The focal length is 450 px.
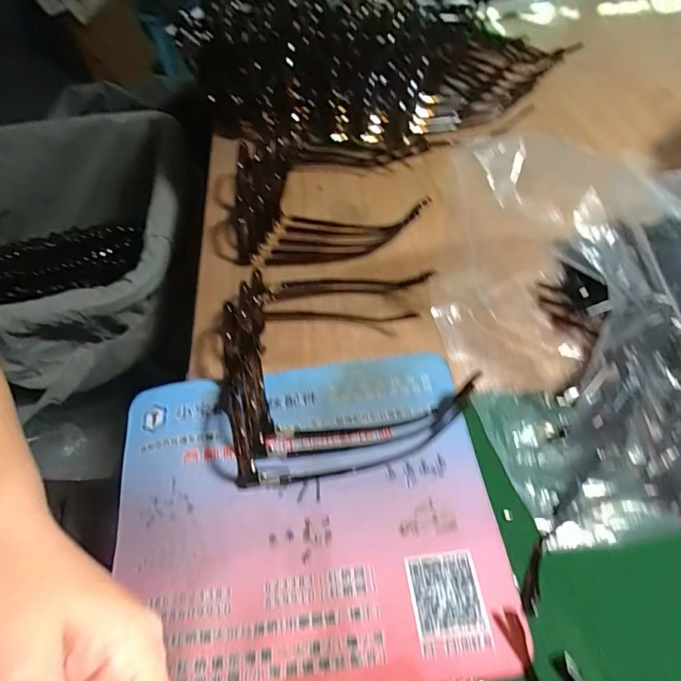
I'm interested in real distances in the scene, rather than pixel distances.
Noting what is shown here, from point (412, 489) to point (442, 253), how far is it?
226 millimetres

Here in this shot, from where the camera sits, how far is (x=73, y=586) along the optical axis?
0.174 meters

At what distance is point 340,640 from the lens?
242 millimetres

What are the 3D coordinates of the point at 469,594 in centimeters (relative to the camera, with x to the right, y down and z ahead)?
(7.1, 14.1, 25.0)

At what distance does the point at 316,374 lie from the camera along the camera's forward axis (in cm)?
33.6

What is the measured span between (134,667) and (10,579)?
5.7 centimetres

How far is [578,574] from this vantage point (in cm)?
25.5

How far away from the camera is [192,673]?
0.766 feet

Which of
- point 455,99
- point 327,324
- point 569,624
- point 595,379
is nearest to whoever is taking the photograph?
point 569,624

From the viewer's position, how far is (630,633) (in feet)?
0.794

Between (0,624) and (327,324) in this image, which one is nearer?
(0,624)

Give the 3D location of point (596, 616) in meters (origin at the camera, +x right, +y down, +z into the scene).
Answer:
(0.139, 0.150, 0.245)

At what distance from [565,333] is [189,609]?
320 millimetres

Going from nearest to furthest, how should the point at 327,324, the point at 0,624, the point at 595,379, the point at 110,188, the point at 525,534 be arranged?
1. the point at 0,624
2. the point at 525,534
3. the point at 595,379
4. the point at 327,324
5. the point at 110,188

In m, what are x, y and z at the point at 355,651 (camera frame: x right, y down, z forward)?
(0.008, 0.164, 0.239)

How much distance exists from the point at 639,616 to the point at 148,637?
0.250 m

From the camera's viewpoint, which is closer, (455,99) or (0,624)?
(0,624)

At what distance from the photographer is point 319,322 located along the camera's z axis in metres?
0.370

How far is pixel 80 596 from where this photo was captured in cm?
17.0

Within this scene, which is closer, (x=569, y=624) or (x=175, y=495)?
(x=569, y=624)

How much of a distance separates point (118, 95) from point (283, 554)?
4.076 ft

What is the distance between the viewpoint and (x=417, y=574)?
25.7cm

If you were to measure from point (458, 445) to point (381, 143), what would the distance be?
0.355 metres
